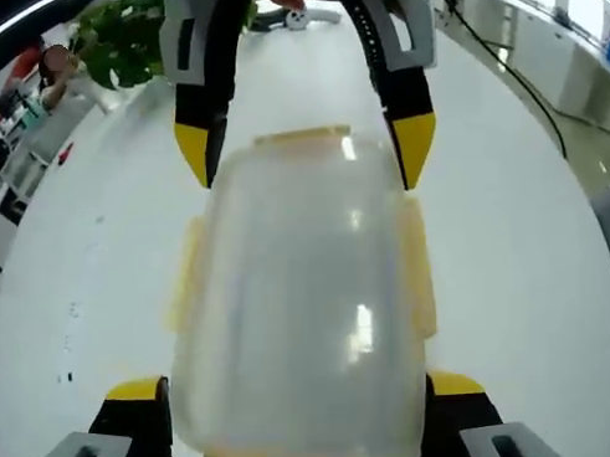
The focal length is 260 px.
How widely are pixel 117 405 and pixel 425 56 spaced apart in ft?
0.608

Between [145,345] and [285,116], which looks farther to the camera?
[285,116]

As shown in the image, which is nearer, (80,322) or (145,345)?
(145,345)

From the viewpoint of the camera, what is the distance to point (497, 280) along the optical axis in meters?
0.152

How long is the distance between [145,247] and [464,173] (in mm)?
312

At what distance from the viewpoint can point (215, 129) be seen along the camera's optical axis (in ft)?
0.426

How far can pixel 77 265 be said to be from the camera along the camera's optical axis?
248mm

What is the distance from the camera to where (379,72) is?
0.321 feet

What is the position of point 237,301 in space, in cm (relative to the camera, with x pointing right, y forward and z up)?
(-4.0, 15.1, -4.3)

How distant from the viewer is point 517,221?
171mm

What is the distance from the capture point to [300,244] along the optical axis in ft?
0.532

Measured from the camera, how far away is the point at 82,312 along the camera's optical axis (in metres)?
0.207

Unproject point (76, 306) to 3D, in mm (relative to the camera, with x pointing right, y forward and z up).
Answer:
(-269, 213, -83)

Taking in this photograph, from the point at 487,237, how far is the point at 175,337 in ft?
0.837

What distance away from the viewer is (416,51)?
0.087 meters

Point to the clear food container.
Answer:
[298,329]

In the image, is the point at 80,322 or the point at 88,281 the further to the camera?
the point at 88,281

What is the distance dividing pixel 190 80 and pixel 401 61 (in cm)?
9.8
